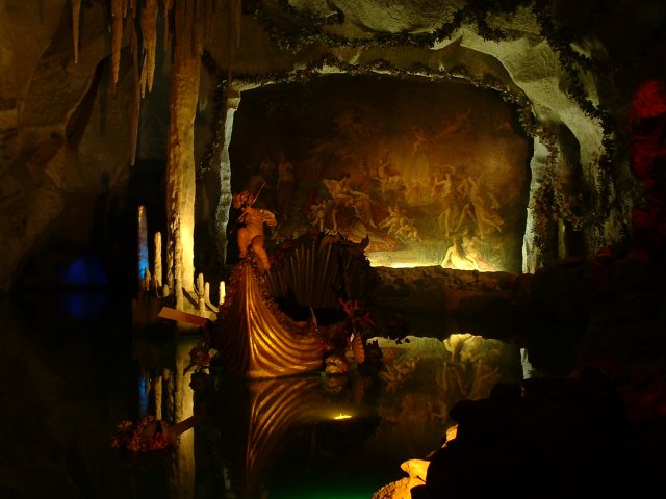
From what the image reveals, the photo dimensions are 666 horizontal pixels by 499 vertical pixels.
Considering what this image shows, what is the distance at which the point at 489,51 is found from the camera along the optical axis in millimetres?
12367

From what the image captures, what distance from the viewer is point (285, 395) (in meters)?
6.01

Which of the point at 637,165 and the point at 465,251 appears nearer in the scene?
the point at 637,165

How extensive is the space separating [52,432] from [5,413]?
75 cm

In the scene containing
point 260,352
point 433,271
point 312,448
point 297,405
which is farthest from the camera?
point 433,271

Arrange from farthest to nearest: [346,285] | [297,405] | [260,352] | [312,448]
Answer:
1. [346,285]
2. [260,352]
3. [297,405]
4. [312,448]

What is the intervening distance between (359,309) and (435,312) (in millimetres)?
5367

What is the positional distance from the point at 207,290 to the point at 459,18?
6.01 meters

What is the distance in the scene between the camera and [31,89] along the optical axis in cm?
1188

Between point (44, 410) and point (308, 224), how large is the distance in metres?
9.03

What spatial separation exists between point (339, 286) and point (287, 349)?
1582 millimetres

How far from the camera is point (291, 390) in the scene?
20.4 feet

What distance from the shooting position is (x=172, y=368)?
7133 millimetres

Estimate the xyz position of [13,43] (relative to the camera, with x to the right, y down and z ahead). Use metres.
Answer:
(-4.92, -3.18, 10.36)

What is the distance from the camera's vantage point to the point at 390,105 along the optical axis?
1441cm

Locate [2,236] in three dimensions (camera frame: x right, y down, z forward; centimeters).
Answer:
(-656, -26, 1337)

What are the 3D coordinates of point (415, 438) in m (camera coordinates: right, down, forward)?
(0.58, 1.32, 4.72)

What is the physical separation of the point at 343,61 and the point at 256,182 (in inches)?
121

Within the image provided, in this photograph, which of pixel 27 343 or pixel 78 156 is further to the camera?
pixel 78 156

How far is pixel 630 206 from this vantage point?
11.1 m

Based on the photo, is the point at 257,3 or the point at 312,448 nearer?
the point at 312,448

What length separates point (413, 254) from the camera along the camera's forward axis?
14.2 metres

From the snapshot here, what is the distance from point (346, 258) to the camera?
26.8ft
